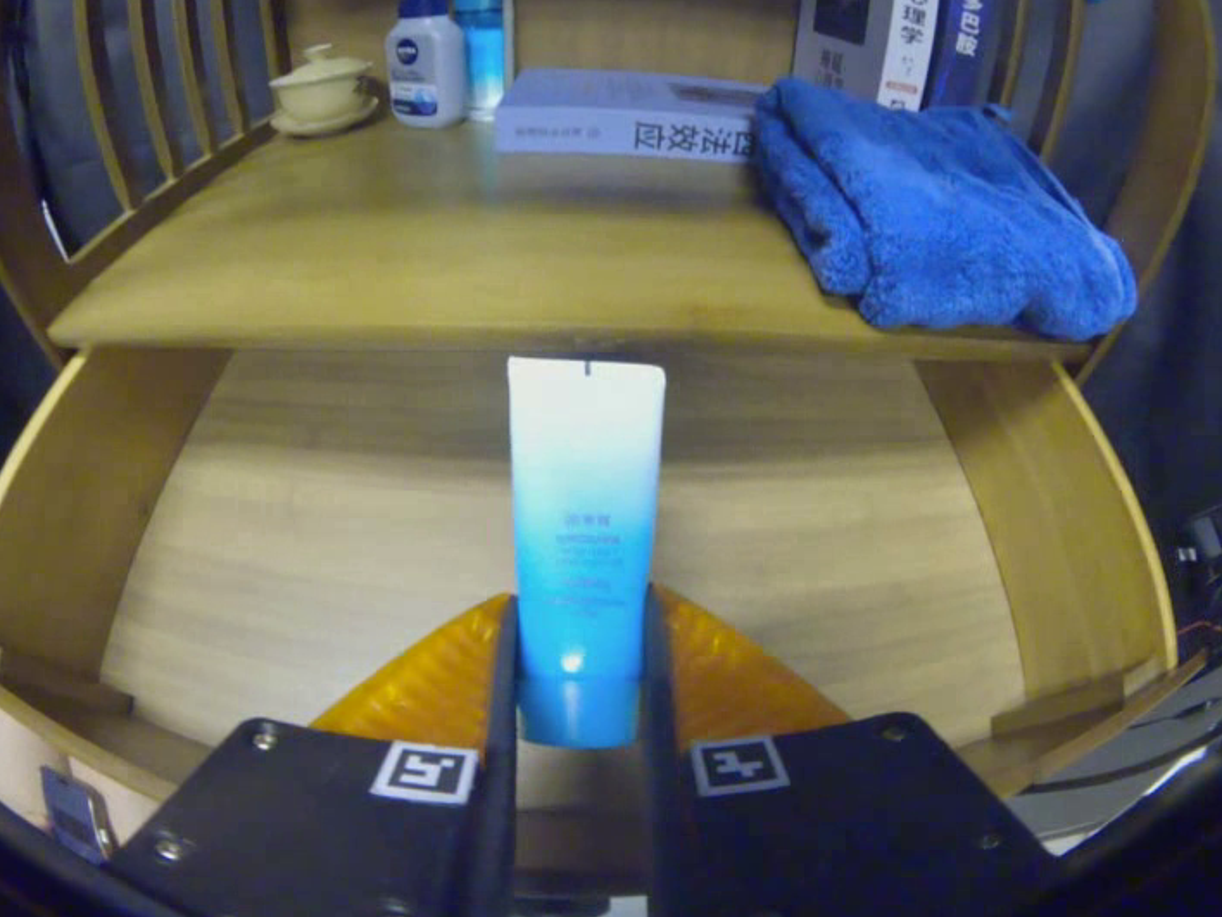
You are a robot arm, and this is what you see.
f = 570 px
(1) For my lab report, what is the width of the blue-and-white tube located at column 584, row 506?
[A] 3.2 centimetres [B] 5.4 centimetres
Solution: A
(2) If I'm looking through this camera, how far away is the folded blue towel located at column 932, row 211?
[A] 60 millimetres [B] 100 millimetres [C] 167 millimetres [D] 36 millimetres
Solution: C
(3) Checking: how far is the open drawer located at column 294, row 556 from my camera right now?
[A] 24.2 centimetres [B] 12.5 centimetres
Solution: A
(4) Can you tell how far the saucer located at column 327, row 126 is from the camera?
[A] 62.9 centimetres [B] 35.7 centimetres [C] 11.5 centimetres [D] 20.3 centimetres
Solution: B
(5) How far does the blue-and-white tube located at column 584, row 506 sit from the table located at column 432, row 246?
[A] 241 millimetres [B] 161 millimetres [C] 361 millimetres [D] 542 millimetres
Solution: B
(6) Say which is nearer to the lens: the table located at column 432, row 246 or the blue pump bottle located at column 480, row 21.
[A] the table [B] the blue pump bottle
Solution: A
